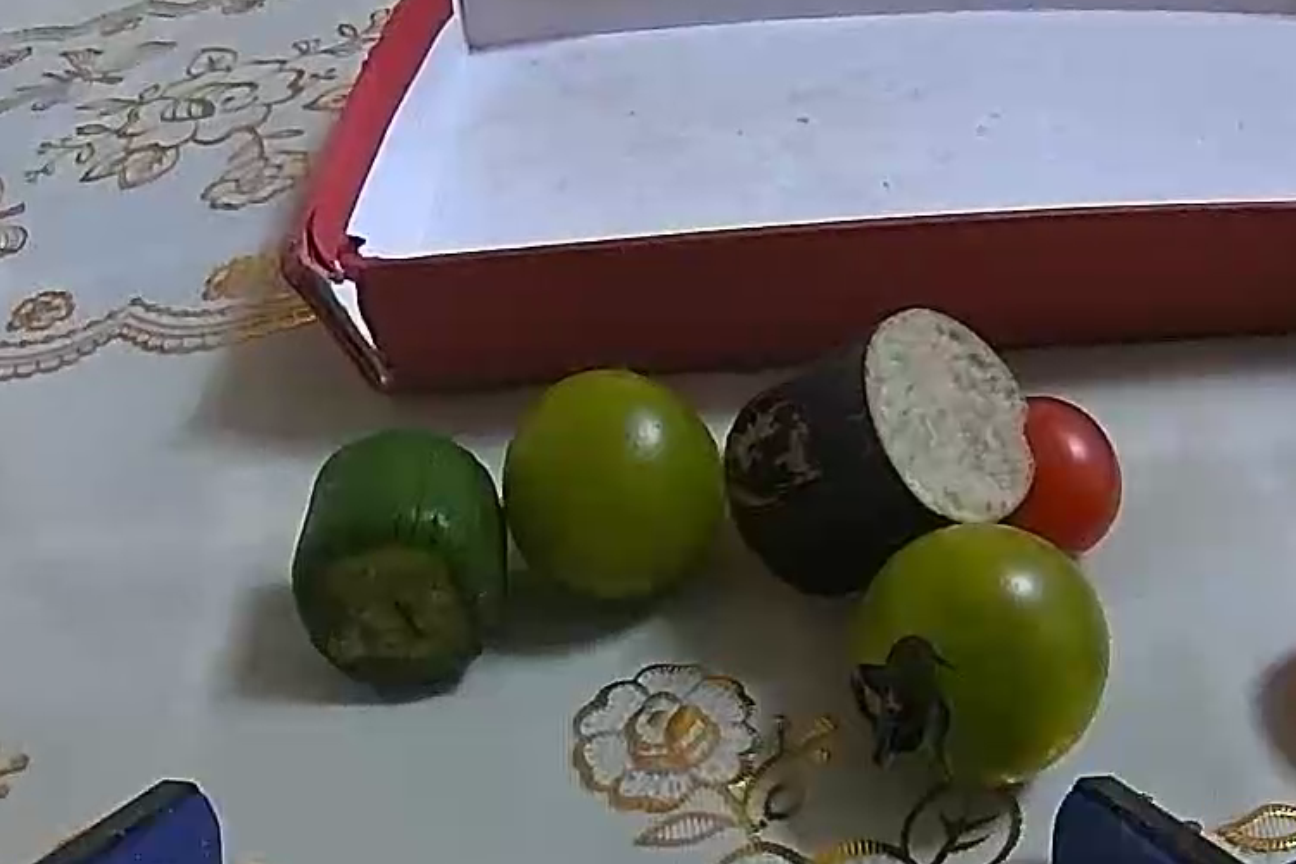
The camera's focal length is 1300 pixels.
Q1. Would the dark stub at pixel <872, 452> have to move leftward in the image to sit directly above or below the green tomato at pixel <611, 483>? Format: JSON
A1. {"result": "yes"}

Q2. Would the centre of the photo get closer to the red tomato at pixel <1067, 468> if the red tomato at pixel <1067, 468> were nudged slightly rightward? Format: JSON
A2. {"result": "no"}

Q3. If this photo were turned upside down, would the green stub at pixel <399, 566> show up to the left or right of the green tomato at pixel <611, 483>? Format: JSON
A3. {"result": "right"}

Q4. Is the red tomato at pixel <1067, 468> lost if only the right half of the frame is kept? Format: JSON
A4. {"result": "no"}

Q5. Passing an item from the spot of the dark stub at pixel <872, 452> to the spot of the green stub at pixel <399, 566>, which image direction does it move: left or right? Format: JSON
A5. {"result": "left"}

